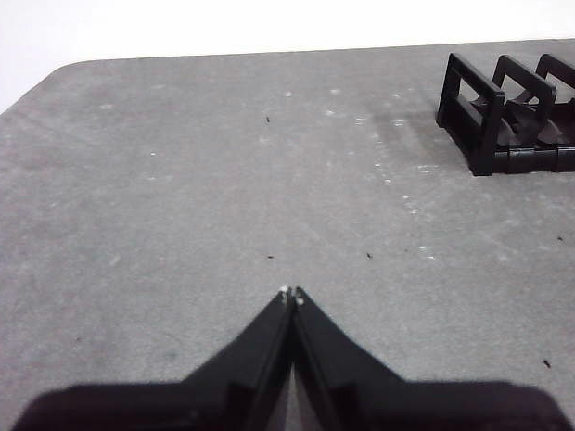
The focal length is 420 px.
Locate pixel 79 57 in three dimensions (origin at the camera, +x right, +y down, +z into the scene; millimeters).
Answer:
(-342, -259, 699)

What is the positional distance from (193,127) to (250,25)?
29.8cm

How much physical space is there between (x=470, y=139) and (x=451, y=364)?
24.0 cm

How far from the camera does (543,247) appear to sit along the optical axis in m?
0.31

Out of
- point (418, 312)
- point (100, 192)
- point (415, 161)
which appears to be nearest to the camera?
point (418, 312)

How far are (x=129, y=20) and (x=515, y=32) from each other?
0.65 meters

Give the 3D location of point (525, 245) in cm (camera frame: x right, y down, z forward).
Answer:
(17.5, 2.2, 31.0)

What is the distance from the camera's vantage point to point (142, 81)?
61.6cm

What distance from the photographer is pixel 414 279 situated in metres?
0.29

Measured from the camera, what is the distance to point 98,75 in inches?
25.28

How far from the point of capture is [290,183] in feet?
1.26

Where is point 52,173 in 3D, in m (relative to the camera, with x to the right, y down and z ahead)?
(-0.226, -0.040, 0.411)

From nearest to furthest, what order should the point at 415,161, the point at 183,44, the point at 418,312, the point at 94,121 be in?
the point at 418,312, the point at 415,161, the point at 94,121, the point at 183,44

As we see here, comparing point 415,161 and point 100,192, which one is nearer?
point 100,192

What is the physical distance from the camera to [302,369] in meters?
0.10

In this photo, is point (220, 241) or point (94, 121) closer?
point (220, 241)

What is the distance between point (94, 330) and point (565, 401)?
0.874ft

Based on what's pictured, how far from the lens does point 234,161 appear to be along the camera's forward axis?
1.380ft

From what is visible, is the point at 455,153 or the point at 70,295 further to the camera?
the point at 455,153

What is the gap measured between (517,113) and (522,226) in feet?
0.54

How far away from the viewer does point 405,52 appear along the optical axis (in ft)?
2.25

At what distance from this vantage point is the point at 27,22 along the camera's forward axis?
2.180 feet

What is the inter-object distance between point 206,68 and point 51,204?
1.204ft
